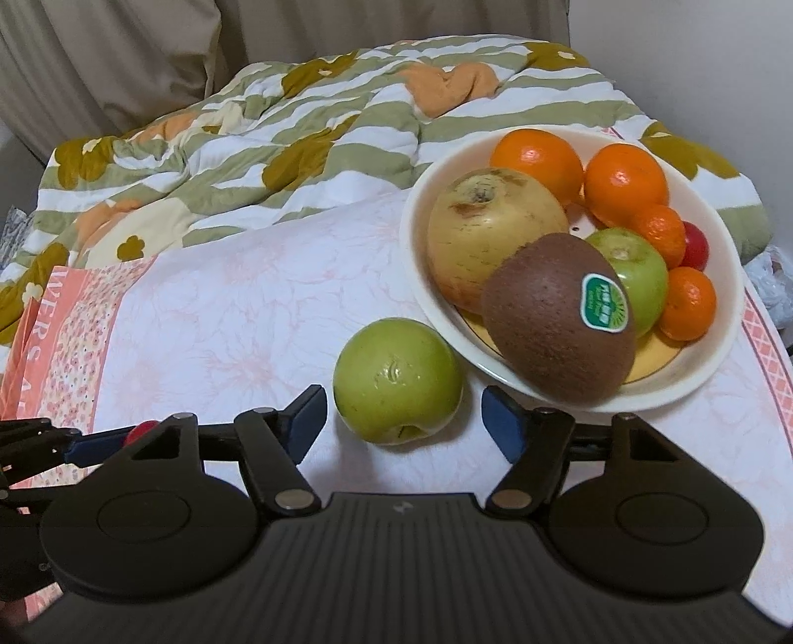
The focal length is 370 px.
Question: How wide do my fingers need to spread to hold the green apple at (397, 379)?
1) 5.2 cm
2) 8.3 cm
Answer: 1)

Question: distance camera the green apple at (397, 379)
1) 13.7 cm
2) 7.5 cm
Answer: 1)

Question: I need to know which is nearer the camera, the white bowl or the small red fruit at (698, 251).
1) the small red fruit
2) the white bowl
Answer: 2)

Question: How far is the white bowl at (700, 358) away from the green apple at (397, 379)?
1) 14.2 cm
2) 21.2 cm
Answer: 1)

